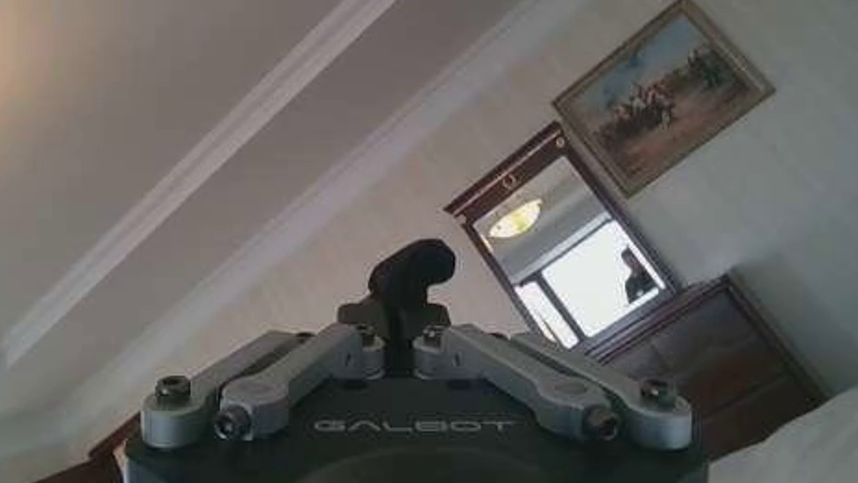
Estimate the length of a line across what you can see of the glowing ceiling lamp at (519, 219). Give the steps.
Physical size ≈ 29.2 cm
Edges: (490, 236), (540, 208)
Size in the image = √((540 - 490)² + (236 - 208)²) = 57 px
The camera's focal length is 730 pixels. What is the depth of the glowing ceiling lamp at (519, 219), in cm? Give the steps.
Depth = focal length · physical size / size in the image = 730 · 29.2 / 57 = 374.0 cm
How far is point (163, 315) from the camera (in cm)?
460.4
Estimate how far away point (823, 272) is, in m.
3.020
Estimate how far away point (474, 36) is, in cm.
371.6
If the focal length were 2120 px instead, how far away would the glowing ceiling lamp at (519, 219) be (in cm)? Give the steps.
Depth = focal length · physical size / size in the image = 2120 · 29.2 / 57 = 1086.0 cm
